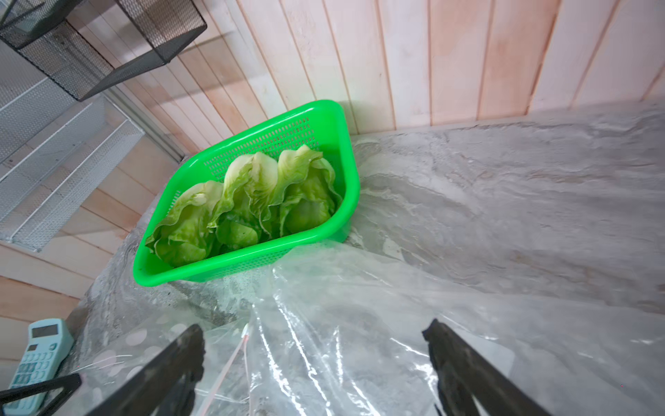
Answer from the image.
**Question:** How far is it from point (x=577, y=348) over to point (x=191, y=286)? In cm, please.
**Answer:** 53 cm

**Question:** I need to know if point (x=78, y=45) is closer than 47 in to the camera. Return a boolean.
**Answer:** true

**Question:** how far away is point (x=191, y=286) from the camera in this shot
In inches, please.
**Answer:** 17 in

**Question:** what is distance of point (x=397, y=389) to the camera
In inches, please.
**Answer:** 9 in

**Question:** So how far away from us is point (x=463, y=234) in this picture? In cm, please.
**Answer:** 29 cm

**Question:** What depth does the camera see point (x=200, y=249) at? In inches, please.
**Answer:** 15 in

